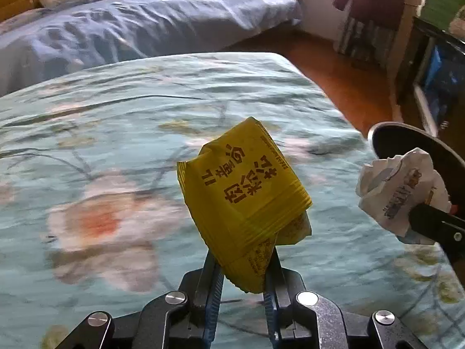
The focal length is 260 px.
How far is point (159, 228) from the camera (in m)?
0.17
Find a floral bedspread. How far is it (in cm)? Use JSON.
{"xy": [85, 145], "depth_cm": 21.9}
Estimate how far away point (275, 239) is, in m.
0.10
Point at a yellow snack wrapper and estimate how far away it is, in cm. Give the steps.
Location: (243, 195)
Endpoints: (207, 143), (274, 246)
Size in pixels = sqrt((274 - 207)**2 + (246 - 143)**2) = 123 px
Real size ~ 5.1 cm
Depth = focal length * real size / size in pixels = 260 * 5.1 / 123 = 10.8 cm
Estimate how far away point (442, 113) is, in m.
0.65
